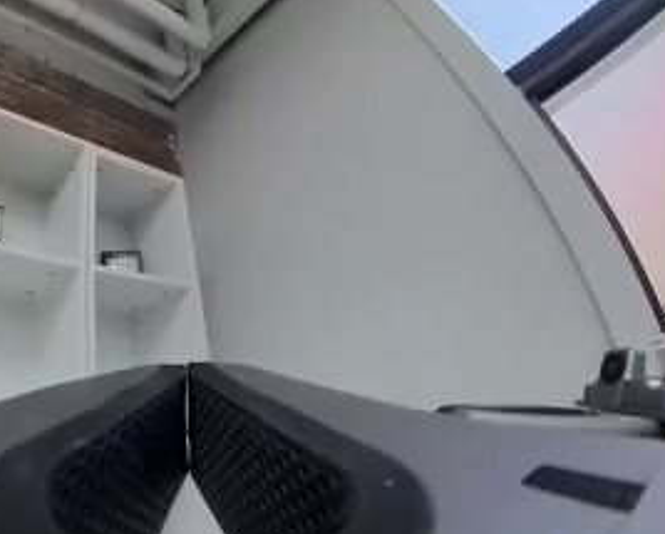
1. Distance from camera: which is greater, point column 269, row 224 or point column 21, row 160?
Point column 269, row 224.
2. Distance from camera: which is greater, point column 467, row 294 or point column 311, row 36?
Point column 311, row 36.
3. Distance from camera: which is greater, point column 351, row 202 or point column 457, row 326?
Point column 351, row 202.
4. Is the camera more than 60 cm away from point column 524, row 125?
Yep.
